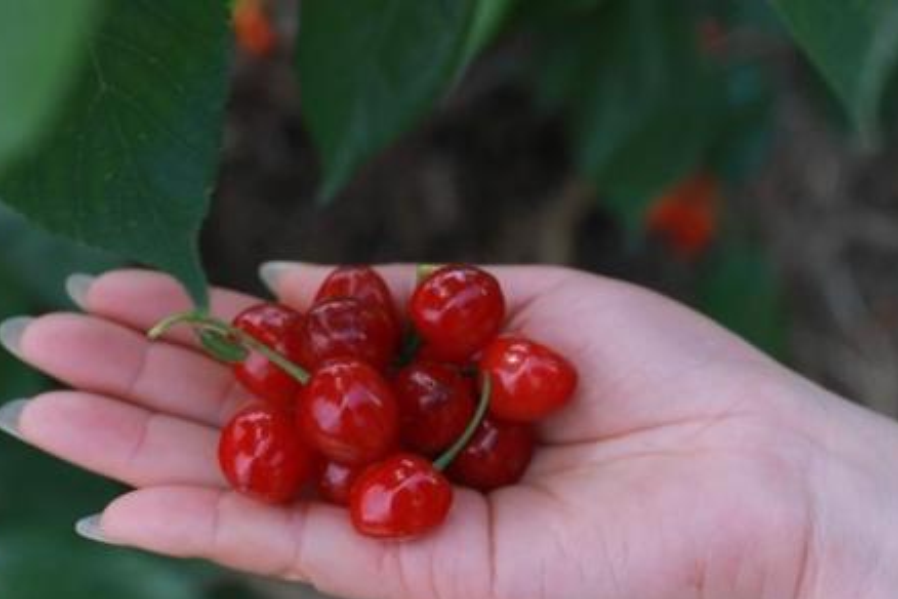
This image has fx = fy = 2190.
Q1. What depth does the camera see the cherry stem at column 230, row 335 at? Give it in inches.
A1. Estimated at 18.3 inches.

Q2. What is the Euclidean distance between the red cherry at column 347, row 413 and the cherry stem at column 230, row 335? Give it in inches.
A2. ~1.2 inches

Q3. So which is further, the spot at column 103, row 302 or the spot at column 349, row 33?
A3. The farther one is the spot at column 103, row 302.

Q4. Between the spot at column 68, row 15 and the spot at column 351, row 122, which is nearer the lens?
A4. That's the spot at column 68, row 15.

Q5. Can you estimate how far the spot at column 349, row 33 is from the spot at column 351, row 122? Give it in inches.
A5. The distance is about 0.8 inches.

Q6. I'd like the distance from the camera to the red cherry at column 347, row 413. Give it in inches.
A6. Around 18.0 inches.

